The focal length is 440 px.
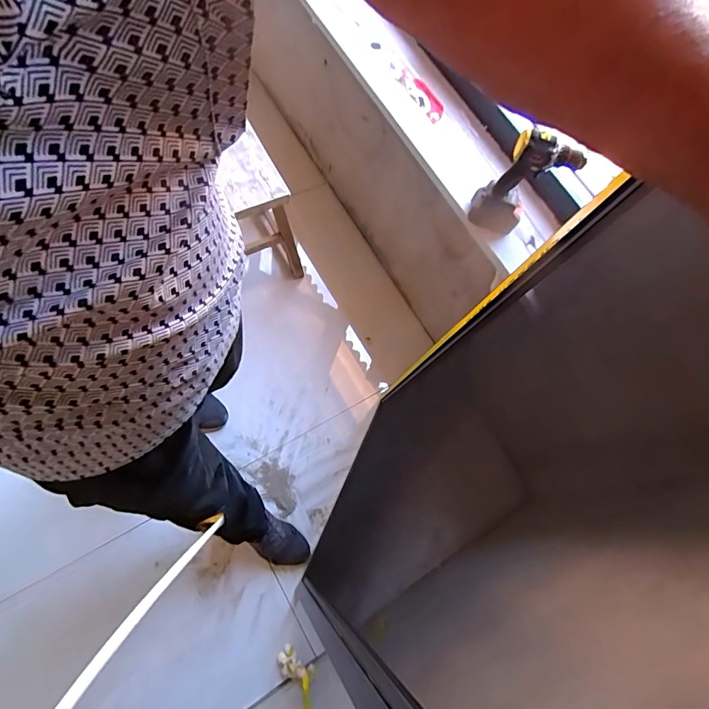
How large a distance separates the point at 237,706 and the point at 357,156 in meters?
1.508

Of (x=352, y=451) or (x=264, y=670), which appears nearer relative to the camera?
(x=264, y=670)

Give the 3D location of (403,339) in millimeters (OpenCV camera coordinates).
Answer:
(161, -50, 1429)

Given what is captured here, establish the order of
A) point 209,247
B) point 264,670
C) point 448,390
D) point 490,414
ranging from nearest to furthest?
point 209,247
point 264,670
point 448,390
point 490,414

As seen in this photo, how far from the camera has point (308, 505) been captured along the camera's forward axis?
123.3cm

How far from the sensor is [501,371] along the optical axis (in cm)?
144.8

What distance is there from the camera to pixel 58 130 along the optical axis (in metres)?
0.193

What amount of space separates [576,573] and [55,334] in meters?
0.875

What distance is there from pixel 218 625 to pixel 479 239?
114.6 cm

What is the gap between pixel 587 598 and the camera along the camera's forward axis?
27.63 inches

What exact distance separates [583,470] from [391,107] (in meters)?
1.115

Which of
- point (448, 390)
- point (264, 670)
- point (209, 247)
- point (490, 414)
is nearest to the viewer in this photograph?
point (209, 247)

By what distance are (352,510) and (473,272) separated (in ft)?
2.405

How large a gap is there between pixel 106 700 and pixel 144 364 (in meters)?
1.124

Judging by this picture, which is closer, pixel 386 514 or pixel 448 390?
pixel 386 514

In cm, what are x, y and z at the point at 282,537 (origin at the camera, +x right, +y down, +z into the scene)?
(-18.7, 47.4, 113.7)

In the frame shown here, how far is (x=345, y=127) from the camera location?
134.2 centimetres

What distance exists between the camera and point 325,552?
3.891 ft

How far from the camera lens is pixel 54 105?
0.598 ft

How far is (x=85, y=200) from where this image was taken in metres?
0.222

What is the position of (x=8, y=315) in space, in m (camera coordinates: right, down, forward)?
(-0.185, -0.021, 0.234)

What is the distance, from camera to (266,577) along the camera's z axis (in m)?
1.157

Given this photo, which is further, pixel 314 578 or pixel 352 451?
pixel 352 451
